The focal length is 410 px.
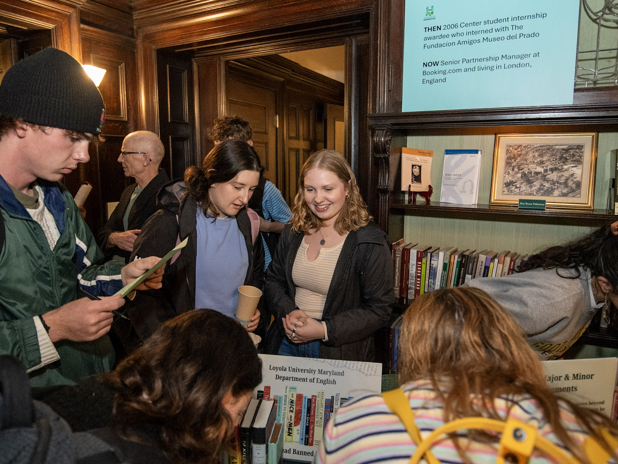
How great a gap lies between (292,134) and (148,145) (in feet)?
6.36

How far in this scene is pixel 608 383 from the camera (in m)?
1.28

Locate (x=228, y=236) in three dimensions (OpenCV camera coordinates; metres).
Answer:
(-0.36, 0.02, 1.86)

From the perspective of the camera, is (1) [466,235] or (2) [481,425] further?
(1) [466,235]

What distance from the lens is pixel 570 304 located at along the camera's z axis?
147cm

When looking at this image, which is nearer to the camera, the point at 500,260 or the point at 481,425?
the point at 481,425

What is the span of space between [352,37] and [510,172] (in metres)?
1.21

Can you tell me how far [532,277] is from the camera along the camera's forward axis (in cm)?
153

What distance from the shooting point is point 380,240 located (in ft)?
5.96

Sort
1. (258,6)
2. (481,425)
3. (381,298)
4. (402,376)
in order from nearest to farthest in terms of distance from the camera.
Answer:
(481,425)
(402,376)
(381,298)
(258,6)

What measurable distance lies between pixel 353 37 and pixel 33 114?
1.94 meters

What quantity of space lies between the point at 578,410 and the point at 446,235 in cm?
185

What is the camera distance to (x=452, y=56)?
6.61ft

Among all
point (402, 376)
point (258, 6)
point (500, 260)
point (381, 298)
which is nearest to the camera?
point (402, 376)

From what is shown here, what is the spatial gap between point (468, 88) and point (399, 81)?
336mm

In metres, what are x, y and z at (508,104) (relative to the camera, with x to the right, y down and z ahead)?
(0.92, -0.59, 1.92)

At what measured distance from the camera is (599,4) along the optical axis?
195 cm

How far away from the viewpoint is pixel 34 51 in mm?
2608

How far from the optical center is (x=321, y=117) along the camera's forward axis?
480 cm

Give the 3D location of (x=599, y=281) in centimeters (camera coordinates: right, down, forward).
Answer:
(103, 18, 149)

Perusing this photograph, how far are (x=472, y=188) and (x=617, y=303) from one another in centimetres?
95

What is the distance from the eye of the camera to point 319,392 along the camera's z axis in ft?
4.28

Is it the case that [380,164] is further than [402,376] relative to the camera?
Yes
